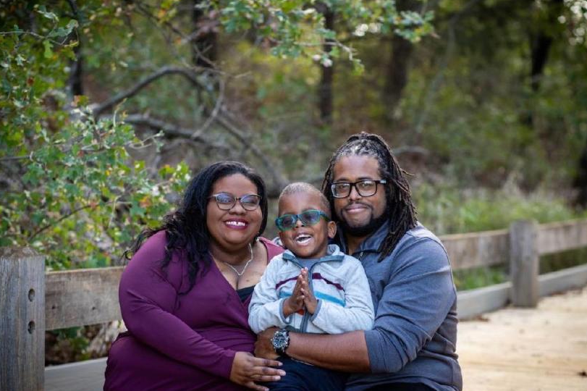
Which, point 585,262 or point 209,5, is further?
point 585,262

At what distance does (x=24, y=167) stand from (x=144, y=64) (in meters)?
5.32

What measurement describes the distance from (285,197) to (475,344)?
3.87m

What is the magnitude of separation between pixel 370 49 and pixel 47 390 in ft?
48.4

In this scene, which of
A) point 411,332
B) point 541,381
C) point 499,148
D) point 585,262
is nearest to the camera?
point 411,332

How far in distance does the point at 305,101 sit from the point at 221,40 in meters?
2.26

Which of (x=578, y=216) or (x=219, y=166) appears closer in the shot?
(x=219, y=166)

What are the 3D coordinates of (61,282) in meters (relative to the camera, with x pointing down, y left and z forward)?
(0.47, 1.26, 4.37)

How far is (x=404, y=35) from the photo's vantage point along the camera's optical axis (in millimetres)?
6109

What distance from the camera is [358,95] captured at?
18921mm

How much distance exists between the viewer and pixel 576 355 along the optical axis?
636 cm

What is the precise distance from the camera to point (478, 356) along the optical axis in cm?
631

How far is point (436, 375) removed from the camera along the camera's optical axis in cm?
333

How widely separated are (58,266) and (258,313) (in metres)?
2.28

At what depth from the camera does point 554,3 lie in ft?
49.1

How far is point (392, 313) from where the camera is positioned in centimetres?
317

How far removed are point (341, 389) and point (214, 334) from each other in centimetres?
58

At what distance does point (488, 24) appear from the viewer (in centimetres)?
1656

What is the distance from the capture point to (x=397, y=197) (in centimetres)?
354

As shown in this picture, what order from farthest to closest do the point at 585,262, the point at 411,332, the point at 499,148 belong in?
the point at 499,148, the point at 585,262, the point at 411,332

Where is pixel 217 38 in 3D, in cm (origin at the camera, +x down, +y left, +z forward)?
(-192, 93, 986)

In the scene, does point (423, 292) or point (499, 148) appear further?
point (499, 148)

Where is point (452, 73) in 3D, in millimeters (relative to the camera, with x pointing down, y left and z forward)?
(-2809, -3652, 18557)
